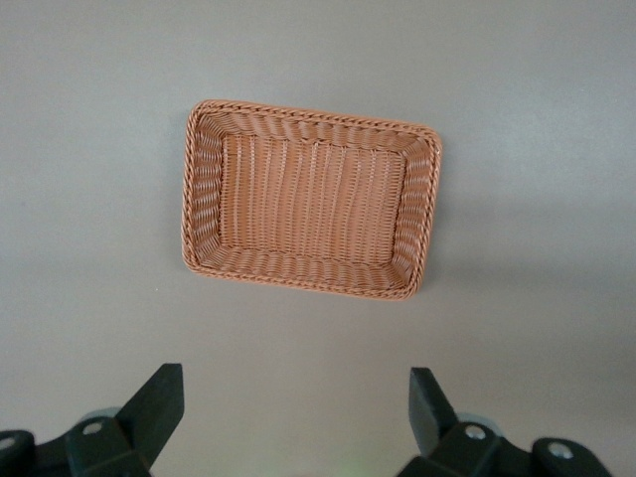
Prompt: how far from the brown basket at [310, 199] are the gripper tips right now
(in mm) A rough figure will do.
Response: 441 mm

